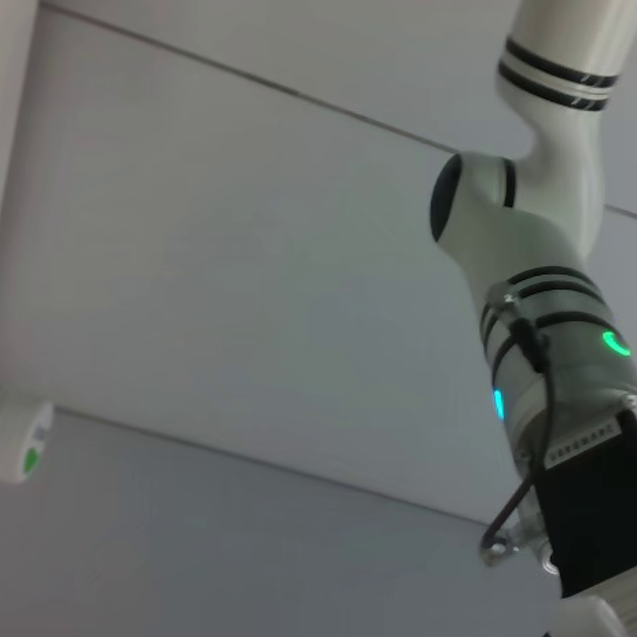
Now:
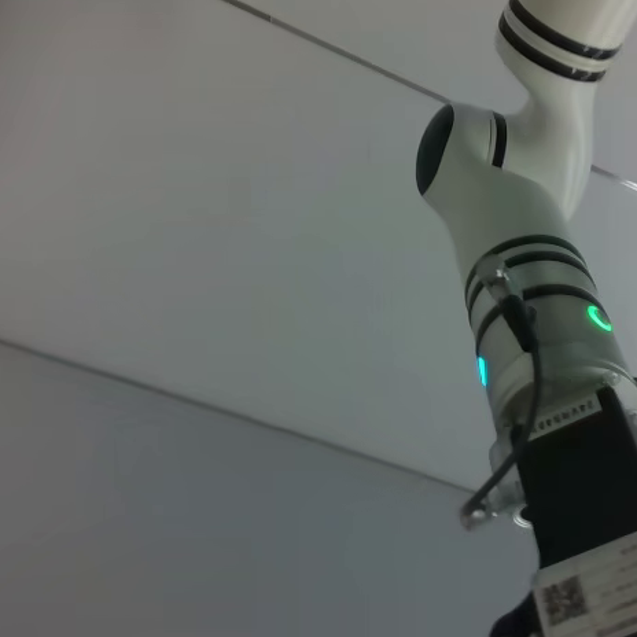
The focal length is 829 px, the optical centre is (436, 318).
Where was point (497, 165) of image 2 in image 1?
[508, 206]
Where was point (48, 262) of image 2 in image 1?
[93, 333]
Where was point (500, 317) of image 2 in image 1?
[514, 347]
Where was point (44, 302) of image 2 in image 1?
[91, 372]
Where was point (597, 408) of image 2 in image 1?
[617, 431]
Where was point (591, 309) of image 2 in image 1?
[606, 334]
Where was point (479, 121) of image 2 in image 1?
[488, 166]
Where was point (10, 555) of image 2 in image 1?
[57, 620]
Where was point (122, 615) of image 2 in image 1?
out of view
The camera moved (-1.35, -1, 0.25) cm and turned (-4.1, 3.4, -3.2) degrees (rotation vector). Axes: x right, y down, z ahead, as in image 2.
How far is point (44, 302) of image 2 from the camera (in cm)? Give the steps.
Same point in image 1: (91, 372)
Lens distortion: small
With the camera's turn undone = (91, 372) rotated by (4.1, -3.4, 3.2) degrees = (31, 292)
Disparity in x = 31 - 44 = -13 px
Pixels from centre = 31 - 436 = -405 px
Depth = (focal length * move right - pixels from centre * move ahead) / disparity = (829 * (-1.35) - (-405) * 0.25) / (-13) = (-1119.15 - (-101.25)) / (-13) = -1017.9 / (-13) = 78.3 cm
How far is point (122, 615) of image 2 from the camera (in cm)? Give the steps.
Same point in image 1: out of view, so can't triangulate
Estimated depth ~ 55.4 cm
